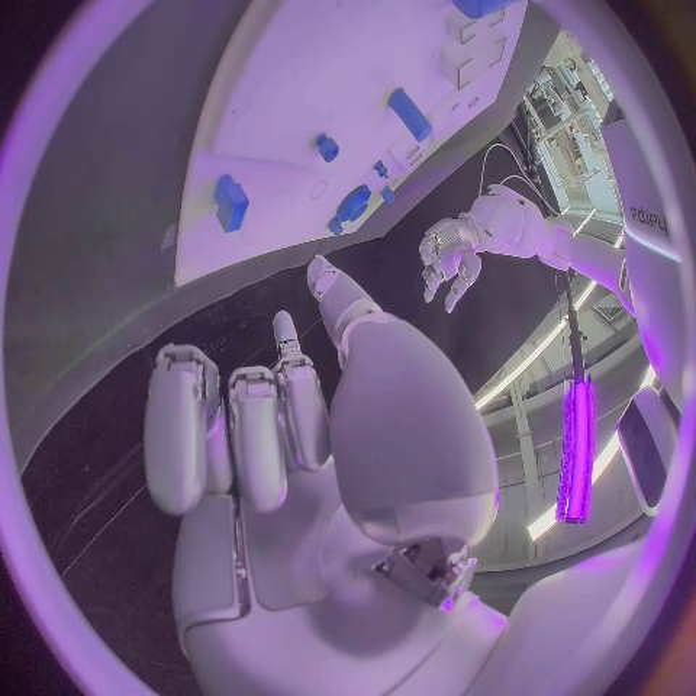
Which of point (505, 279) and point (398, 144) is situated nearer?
point (398, 144)

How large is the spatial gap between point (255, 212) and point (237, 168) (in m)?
0.055

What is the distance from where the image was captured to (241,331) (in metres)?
0.714

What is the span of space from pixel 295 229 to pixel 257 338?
0.605 meters

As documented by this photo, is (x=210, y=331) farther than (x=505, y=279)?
No

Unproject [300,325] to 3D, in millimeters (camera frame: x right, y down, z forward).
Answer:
(-188, -82, 888)

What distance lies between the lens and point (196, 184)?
0.266ft

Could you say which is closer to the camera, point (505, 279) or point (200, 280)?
point (200, 280)

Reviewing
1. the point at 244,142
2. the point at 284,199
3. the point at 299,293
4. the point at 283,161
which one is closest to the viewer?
the point at 244,142

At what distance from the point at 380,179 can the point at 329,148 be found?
0.199m

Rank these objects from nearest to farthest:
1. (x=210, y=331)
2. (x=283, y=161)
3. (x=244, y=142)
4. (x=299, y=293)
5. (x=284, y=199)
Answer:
(x=244, y=142), (x=283, y=161), (x=284, y=199), (x=210, y=331), (x=299, y=293)

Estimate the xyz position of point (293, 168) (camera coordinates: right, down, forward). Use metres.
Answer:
(-0.039, -0.117, 0.131)

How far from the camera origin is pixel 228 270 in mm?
196

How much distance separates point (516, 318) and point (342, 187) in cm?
140.4

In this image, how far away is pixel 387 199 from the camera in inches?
12.45

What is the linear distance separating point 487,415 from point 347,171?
3.139 meters

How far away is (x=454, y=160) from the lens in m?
0.409

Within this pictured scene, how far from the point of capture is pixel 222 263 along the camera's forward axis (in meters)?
0.173

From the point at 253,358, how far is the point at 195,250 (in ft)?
2.236

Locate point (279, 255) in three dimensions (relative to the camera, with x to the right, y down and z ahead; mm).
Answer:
(-94, -111, 273)

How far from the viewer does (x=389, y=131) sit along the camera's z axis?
15.6cm

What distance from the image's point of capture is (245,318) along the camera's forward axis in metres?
0.720

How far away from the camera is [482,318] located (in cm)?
103.5
